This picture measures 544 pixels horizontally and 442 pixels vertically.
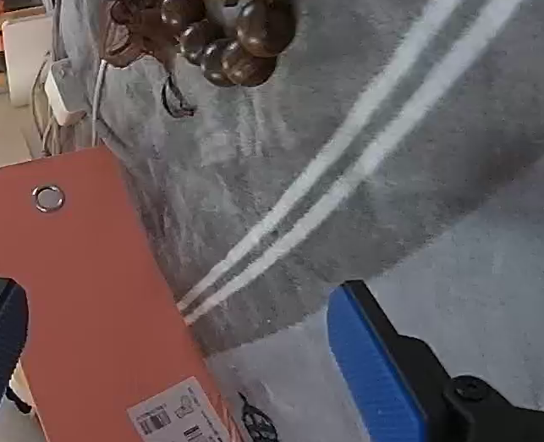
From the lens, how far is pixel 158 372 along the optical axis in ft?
1.125

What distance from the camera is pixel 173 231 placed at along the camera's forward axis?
1.054 feet

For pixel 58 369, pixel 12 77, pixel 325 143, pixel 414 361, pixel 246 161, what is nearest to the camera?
pixel 414 361

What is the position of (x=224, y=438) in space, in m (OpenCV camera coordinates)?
(-0.027, 0.150, 0.337)

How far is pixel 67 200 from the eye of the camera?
373 mm

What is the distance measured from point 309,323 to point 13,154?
67.3 cm

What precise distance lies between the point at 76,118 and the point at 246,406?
0.305 metres

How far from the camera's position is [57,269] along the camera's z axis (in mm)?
347

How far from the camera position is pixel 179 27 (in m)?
0.209

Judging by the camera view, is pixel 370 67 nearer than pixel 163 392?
Yes

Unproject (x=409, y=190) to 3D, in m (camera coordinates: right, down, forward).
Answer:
(0.036, -0.007, 0.134)

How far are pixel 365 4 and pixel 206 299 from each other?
0.699 feet

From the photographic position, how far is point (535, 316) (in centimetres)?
10.7

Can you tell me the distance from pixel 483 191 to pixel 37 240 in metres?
0.324

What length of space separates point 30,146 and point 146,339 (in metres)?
0.515

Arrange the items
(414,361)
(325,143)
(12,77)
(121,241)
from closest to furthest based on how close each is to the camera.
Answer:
(414,361) < (325,143) < (121,241) < (12,77)

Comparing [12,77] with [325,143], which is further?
[12,77]

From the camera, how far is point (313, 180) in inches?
6.76

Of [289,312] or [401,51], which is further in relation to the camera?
[289,312]

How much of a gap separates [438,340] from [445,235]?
3.2cm

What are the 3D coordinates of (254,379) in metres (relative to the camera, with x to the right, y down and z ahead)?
(-0.007, 0.087, 0.277)

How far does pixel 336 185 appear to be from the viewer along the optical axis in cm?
16.2

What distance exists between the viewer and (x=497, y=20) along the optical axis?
0.092 meters
